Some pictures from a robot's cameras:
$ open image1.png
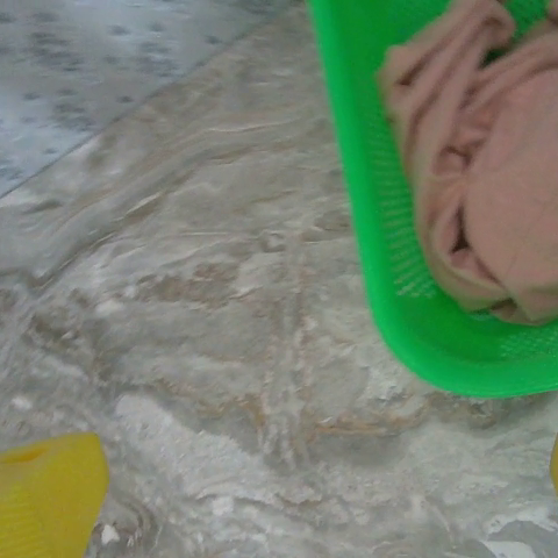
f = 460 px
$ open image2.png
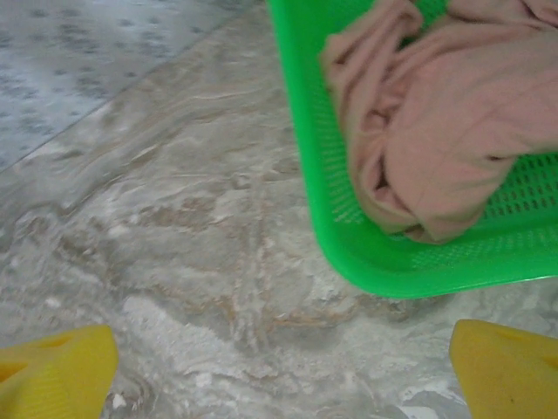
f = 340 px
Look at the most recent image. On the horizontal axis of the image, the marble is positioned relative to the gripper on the left.
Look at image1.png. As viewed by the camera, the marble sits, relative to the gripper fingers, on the left.
